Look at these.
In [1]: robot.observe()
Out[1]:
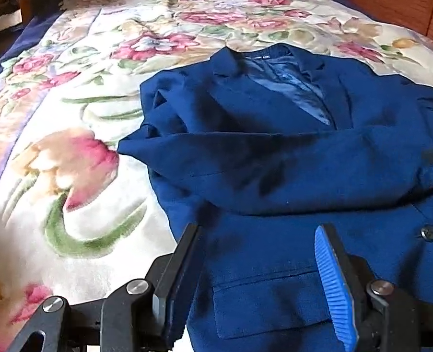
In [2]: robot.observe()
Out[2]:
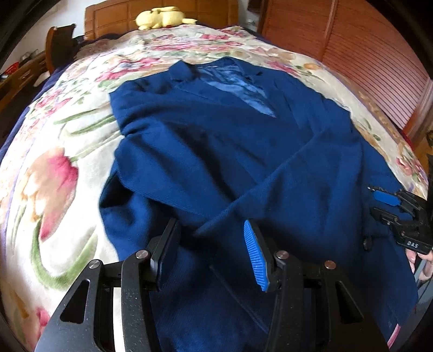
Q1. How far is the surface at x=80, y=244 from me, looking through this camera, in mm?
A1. About 108 mm

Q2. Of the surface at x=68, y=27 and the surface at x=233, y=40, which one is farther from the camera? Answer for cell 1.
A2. The surface at x=68, y=27

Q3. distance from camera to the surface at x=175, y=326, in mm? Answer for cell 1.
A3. About 74 mm

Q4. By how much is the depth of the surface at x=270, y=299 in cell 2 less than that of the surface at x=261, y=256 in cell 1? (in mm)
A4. 128 mm

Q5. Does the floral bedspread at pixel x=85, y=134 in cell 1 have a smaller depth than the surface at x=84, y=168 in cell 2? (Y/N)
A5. N

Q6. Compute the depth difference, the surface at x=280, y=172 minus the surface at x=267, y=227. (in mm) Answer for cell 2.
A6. About 25 mm

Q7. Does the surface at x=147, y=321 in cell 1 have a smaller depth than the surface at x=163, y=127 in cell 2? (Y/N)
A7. Y

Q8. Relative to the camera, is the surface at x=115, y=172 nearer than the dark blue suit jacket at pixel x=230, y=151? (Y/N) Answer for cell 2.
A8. Y

